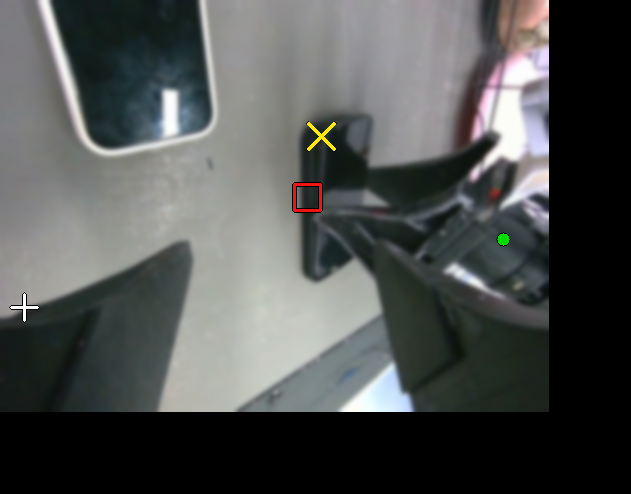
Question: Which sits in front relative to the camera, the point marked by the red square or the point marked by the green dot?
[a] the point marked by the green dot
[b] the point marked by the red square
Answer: a

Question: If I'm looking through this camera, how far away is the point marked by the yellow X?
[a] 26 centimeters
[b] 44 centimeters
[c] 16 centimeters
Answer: a

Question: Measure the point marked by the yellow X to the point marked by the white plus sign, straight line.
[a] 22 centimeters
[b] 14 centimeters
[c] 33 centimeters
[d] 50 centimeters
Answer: a

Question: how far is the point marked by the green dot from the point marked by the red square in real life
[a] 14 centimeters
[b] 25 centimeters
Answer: a

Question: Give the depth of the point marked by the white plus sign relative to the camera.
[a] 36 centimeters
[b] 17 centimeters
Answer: b

